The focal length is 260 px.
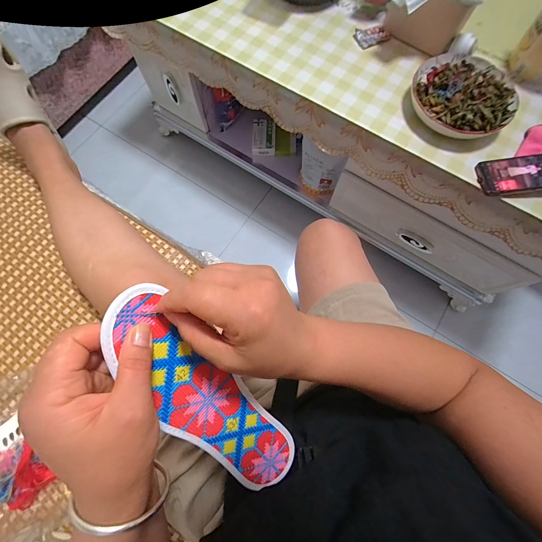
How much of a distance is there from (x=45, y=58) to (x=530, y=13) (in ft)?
4.560

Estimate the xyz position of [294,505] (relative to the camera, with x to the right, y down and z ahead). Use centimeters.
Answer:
(2.3, 22.5, 25.3)

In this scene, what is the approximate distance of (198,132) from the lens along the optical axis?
101.6cm

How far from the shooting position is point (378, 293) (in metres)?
0.460

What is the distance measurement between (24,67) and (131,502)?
1291 millimetres

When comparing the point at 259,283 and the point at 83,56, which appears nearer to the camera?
the point at 259,283

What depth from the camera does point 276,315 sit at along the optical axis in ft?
0.590

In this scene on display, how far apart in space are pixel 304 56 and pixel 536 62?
50.2 centimetres

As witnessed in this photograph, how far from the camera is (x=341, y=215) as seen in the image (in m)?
0.916

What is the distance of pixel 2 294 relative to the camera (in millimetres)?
513

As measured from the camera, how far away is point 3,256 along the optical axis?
0.530 m

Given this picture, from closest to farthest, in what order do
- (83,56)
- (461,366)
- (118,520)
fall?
(118,520) < (461,366) < (83,56)

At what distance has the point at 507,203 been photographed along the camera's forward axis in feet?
1.701

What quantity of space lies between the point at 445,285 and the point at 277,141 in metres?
0.765

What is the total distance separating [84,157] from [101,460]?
137.4cm

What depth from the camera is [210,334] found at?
0.185m

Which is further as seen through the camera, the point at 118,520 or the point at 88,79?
the point at 88,79

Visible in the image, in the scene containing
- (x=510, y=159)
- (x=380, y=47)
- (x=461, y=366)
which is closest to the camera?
(x=461, y=366)

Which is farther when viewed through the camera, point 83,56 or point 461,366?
point 83,56

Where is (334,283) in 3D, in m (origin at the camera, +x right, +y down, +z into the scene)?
(0.113, 0.022, 0.464)

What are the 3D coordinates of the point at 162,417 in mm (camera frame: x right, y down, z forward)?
(-87, 118, 211)

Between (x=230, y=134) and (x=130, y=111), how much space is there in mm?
559

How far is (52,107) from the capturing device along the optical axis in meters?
1.047
